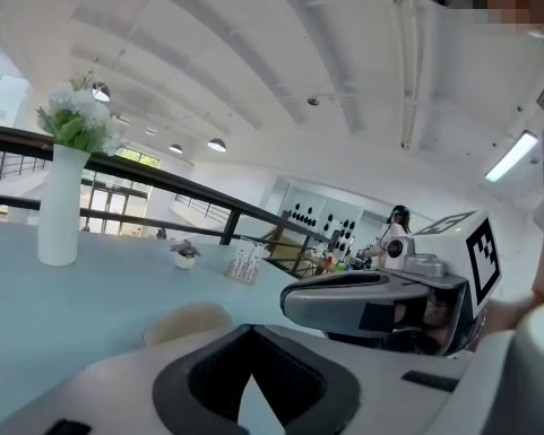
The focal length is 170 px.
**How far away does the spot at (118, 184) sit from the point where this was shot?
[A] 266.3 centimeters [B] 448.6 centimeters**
B

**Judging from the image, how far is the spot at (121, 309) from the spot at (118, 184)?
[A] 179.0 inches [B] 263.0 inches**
B

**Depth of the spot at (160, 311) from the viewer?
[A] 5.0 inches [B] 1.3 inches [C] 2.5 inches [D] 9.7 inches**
D

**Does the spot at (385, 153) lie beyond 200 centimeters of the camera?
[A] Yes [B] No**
A

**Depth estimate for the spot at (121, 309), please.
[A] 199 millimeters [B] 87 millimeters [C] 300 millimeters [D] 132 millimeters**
A

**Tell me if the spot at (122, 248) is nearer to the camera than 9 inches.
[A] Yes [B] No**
B

